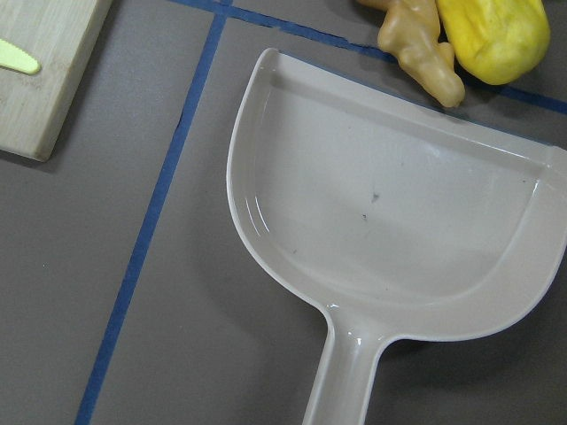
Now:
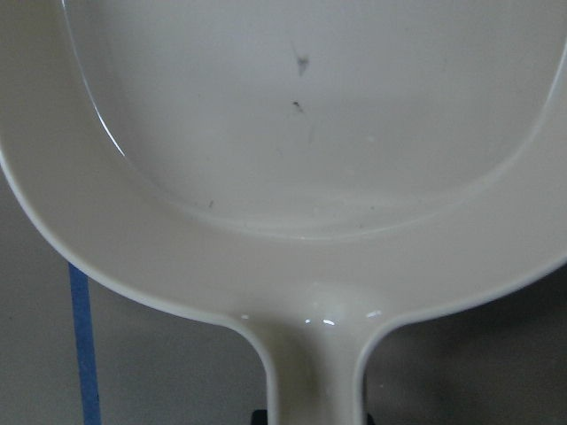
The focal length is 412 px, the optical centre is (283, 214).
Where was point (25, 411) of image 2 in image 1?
[67, 296]
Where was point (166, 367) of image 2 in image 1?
[194, 289]
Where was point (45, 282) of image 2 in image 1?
[130, 207]
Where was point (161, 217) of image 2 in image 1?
[238, 186]
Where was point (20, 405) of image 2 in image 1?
[66, 290]
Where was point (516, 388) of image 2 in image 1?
[414, 357]
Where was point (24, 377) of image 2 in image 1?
[80, 270]
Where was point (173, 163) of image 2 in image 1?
[252, 160]
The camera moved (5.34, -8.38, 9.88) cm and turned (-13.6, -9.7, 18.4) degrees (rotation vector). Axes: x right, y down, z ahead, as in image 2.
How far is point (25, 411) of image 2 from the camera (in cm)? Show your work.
Match in image 1: (67, 296)
Lens distortion: small
Corrected for the turn = (67, 296) rotated by (13.6, 9.7, -18.4) degrees = (172, 244)
Disparity in y = 244 - 411 = -167 px
Pixels from centre = 244 - 214 = 30 px
Depth = (focal length * move down - pixels from centre * move ahead) / disparity = (412 * (-8.38) - 30 * 9.88) / (-167) = (-3452.56 - 296.4) / (-167) = -3748.96 / (-167) = 22.4 cm
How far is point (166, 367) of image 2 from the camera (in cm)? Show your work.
Match in image 1: (194, 289)
Lens distortion: small
Corrected for the turn = (194, 289) rotated by (13.6, 9.7, -18.4) degrees = (277, 204)
Disparity in y = 204 - 367 = -163 px
Pixels from centre = 204 - 214 = -10 px
Depth = (focal length * move down - pixels from centre * move ahead) / disparity = (412 * (-8.38) - (-10) * 9.88) / (-163) = (-3452.56 - (-98.8)) / (-163) = -3353.76 / (-163) = 20.6 cm
